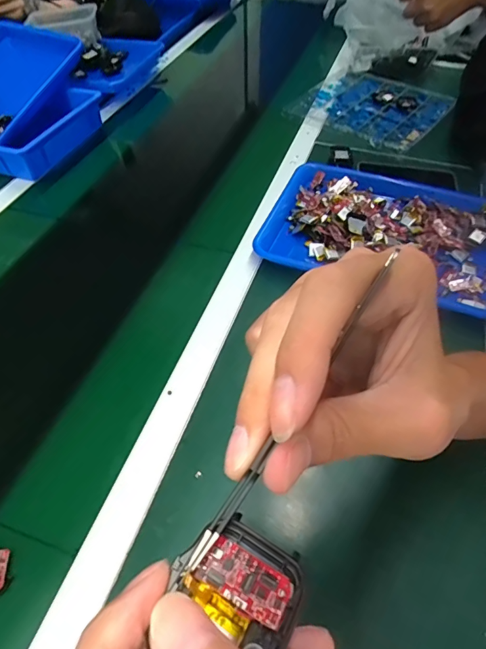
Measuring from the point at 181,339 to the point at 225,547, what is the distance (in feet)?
1.266

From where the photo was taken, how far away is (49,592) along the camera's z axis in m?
0.352

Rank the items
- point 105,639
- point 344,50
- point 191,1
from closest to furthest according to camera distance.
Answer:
point 105,639
point 344,50
point 191,1

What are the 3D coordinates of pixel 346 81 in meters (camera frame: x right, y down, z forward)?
(0.236, -0.550, 0.942)

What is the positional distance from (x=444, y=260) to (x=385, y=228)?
0.093 m

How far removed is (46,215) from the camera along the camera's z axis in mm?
679

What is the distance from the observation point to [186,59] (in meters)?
1.254

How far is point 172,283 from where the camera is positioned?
564 mm

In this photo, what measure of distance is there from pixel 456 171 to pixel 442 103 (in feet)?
0.770

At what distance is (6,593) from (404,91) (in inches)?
42.14

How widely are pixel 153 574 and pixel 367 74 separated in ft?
3.575

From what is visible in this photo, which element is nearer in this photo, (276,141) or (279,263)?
(279,263)

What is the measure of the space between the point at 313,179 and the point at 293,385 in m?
0.621

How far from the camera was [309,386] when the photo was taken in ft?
0.398

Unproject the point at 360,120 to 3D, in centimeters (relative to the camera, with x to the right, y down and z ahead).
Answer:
(23.4, -40.5, 82.8)

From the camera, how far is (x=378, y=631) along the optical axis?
1.080 ft

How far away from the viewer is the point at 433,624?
0.332m

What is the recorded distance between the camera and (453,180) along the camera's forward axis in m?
0.705

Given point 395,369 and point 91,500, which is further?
point 91,500

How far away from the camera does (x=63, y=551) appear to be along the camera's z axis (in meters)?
0.369

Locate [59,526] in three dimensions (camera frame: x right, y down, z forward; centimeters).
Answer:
(-16.7, 18.3, 37.8)

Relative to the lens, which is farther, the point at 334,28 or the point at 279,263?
the point at 334,28

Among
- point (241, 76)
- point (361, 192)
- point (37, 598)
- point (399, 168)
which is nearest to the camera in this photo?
point (37, 598)
